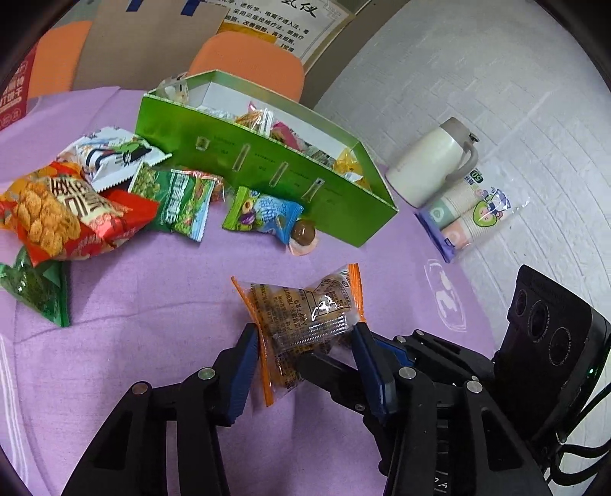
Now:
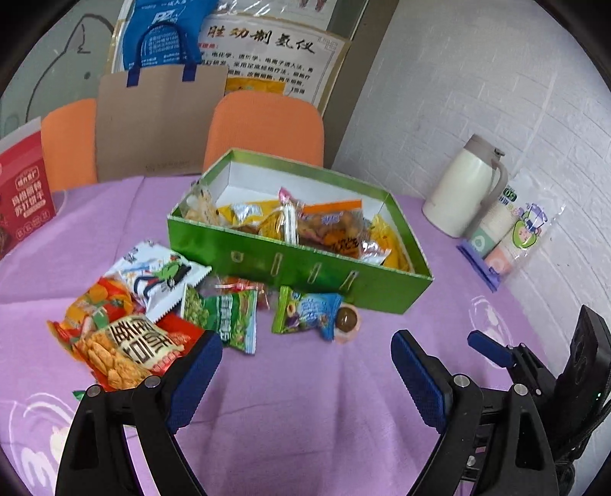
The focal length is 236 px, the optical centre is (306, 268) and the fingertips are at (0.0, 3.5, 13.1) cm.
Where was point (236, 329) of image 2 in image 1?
[185, 210]
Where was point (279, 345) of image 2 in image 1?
[228, 242]
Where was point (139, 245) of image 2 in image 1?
[104, 128]
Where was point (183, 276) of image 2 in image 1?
[141, 156]
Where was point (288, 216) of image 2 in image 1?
[266, 118]
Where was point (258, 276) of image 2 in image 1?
[218, 172]
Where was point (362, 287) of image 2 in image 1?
[324, 203]
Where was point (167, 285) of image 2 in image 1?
[122, 159]
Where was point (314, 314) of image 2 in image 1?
[272, 212]
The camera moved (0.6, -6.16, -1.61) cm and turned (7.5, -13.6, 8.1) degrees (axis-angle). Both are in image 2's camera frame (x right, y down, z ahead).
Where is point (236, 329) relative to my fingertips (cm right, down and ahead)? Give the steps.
Match in image 1: (185, 210)
Lens distortion: too large to triangulate
Estimated depth ≈ 18.5 cm
Right of the camera ≈ -5.8 cm
Down from the camera ≈ 5.1 cm
From the fingertips = (right, down, depth) - fingertips = (-5.8, 5.1, 18.5) - (0.0, 3.5, 13.1) = (-5.8, 1.6, 5.4) cm
Between the fingers? no
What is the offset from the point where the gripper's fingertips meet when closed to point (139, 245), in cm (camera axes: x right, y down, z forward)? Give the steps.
Match in image 1: (104, 128)
Lens distortion: too large to triangulate
Estimated depth ≈ 20.1 cm
Right of the camera ≈ -17.5 cm
Down from the camera ≈ -2.4 cm
From the fingertips = (right, down, depth) - fingertips = (-17.5, -2.4, 20.1) - (0.0, 3.5, 13.1) = (-17.5, -5.9, 7.0) cm
Between the fingers? no
